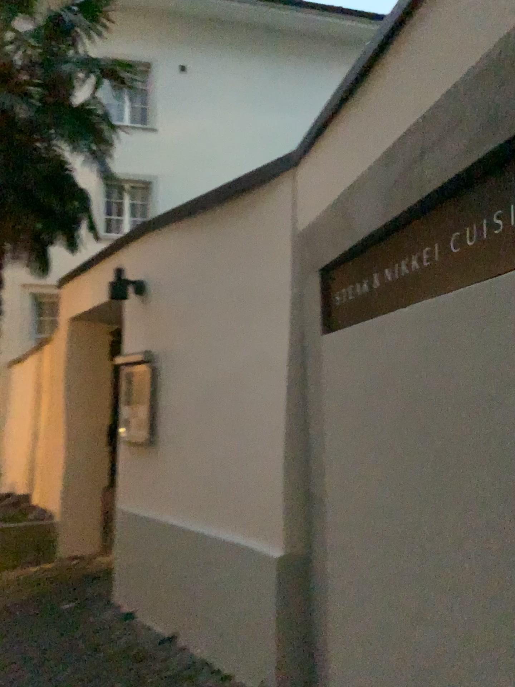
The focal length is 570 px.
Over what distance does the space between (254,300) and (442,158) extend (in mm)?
1557

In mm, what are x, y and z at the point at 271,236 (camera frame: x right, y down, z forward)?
(74, -506, 2914)

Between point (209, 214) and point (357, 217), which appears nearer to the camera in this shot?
point (357, 217)

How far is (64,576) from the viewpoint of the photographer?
174 inches

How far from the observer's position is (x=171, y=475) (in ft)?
11.0

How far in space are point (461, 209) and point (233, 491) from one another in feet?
6.19

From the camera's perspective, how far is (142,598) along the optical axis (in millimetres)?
3469

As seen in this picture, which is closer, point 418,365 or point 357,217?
point 418,365

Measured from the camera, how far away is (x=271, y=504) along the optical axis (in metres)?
2.66

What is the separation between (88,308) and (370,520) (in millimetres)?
3581

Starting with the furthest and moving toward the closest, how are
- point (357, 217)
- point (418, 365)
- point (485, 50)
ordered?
point (357, 217), point (418, 365), point (485, 50)

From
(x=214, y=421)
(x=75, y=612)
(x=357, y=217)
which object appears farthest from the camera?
(x=75, y=612)

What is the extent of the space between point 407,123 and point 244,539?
200 cm

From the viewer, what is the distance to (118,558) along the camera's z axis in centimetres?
377

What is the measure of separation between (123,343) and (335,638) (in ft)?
7.81

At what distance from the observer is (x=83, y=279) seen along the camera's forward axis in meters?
4.90

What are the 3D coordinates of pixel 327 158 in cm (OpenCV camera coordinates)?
(30, -74, 240)

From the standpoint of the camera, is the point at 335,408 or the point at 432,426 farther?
the point at 335,408

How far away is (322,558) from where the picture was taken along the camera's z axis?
7.78ft

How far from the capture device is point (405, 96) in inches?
68.1

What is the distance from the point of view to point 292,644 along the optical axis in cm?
251

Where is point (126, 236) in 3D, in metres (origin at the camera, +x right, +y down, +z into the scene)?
(-0.93, -0.71, 4.09)

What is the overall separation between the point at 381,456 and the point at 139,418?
7.03 feet
